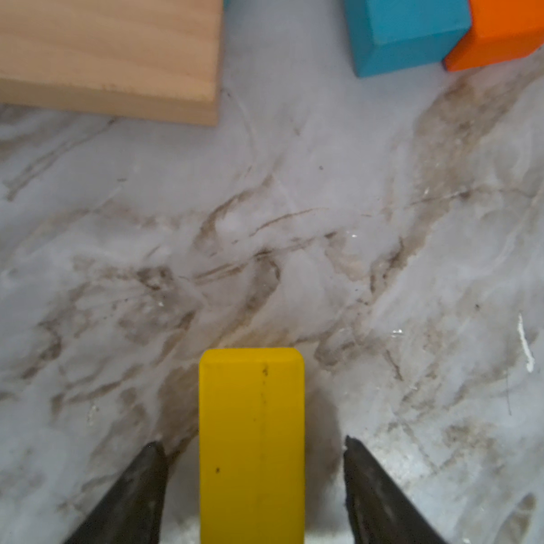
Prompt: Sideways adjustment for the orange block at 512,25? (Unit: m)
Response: Looks like 0.073 m right.

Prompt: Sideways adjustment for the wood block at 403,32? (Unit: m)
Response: Looks like 0.042 m right.

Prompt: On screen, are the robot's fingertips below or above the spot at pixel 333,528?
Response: The robot's fingertips appear above the spot at pixel 333,528 in the photo.

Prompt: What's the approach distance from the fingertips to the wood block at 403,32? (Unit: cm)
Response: 4.4 cm more.

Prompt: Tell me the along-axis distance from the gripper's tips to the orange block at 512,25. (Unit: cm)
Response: The orange block at 512,25 is 4.6 cm ahead.

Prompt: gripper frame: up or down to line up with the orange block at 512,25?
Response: It's up.

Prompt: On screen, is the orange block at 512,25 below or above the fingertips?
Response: The orange block at 512,25 appears above the fingertips in the picture.

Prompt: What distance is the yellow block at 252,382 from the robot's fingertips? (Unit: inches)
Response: About 1.2 in straight-line.

